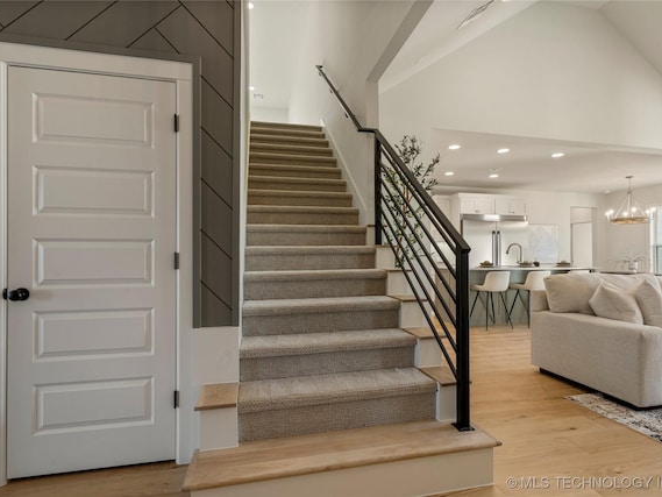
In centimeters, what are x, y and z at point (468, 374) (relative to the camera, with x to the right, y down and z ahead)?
(68, 62, 181)

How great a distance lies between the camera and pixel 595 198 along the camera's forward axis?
8.69 m

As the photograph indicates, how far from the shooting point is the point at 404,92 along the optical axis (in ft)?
12.5

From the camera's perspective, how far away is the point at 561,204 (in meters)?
8.48

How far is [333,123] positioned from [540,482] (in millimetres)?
4036

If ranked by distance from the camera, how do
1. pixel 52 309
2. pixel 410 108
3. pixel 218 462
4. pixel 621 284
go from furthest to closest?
1. pixel 410 108
2. pixel 621 284
3. pixel 52 309
4. pixel 218 462

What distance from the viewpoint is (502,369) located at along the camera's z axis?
3.46 meters

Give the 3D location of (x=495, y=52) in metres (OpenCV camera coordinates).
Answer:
(1.85, -2.20, 4.11)

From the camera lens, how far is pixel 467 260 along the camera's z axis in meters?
1.81

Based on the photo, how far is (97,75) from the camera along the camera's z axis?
1.94 meters

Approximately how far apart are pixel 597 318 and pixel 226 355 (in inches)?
114

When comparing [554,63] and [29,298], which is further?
[554,63]

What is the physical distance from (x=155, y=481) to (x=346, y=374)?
3.46 ft

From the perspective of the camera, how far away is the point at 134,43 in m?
1.96

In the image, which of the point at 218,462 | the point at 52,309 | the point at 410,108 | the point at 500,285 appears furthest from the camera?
the point at 500,285

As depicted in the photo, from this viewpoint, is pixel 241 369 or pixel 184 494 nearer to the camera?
pixel 184 494

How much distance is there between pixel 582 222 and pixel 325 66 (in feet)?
25.0

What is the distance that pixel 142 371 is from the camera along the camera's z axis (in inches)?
78.3

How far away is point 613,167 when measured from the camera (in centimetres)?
605

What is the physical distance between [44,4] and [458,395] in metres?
2.79

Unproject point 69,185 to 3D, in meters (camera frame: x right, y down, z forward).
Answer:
(-1.31, -0.32, 1.93)

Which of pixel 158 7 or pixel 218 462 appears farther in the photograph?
pixel 158 7

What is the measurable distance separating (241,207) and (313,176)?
2.07 meters
